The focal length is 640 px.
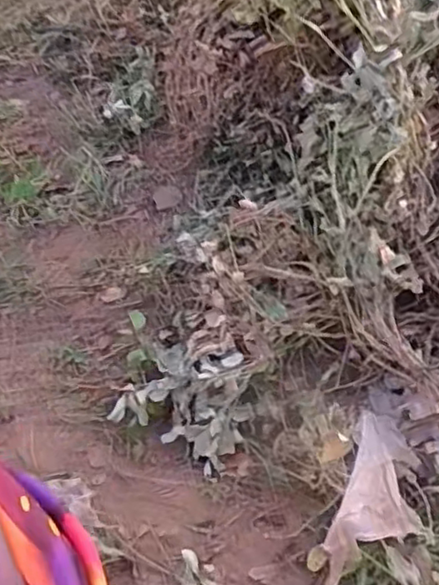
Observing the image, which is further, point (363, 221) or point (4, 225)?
point (4, 225)

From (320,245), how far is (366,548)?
1.325 feet

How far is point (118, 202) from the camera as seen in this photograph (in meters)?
1.242

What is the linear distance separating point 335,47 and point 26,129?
0.753m

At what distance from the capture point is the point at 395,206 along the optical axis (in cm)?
83.5

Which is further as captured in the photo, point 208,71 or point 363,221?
point 208,71

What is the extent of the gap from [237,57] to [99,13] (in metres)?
0.451

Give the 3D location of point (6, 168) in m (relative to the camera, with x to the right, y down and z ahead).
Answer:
(-0.454, -0.263, 1.368)

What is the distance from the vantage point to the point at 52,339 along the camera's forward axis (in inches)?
42.69

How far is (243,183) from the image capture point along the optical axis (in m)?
1.210

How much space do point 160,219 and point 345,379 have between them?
489 millimetres

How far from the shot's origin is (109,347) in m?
1.024

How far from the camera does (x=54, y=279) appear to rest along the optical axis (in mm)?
1155

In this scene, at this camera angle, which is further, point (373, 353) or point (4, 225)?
point (4, 225)

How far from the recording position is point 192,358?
897mm

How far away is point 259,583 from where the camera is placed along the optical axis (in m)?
0.767

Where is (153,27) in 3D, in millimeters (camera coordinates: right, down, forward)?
(-149, -603, 1460)

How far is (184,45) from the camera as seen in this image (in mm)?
1316

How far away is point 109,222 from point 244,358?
0.471 metres

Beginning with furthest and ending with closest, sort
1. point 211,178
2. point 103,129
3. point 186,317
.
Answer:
point 103,129, point 211,178, point 186,317

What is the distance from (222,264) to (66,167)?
1.914 feet

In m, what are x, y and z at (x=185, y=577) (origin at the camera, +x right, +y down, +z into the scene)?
(-0.041, 0.349, 0.779)

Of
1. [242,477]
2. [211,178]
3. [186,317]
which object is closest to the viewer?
[242,477]
